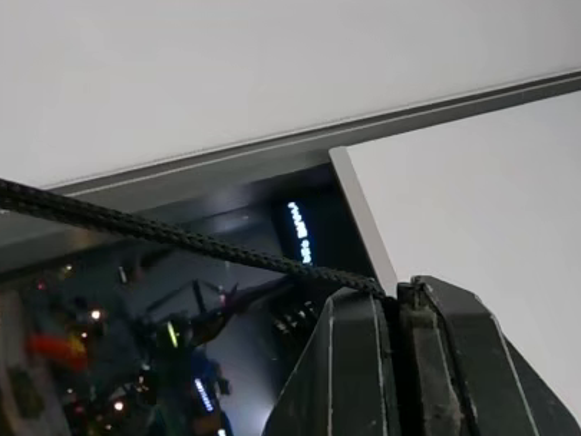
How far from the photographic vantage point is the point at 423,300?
0.08 m

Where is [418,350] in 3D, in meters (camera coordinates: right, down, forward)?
(0.017, 0.017, 0.072)

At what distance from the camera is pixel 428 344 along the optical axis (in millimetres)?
73

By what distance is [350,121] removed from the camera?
77.1 centimetres

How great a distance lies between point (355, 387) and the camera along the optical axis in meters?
0.07

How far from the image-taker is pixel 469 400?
62 millimetres

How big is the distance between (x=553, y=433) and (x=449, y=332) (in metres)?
0.02

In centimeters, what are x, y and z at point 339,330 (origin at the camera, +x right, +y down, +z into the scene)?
(0.7, 1.5, 7.6)

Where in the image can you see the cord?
(98, 210)

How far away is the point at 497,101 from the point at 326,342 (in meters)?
0.84

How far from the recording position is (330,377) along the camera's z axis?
68mm

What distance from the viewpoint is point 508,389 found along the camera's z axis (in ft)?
0.21

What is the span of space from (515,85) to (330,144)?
31.9cm

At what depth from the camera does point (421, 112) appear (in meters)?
0.80
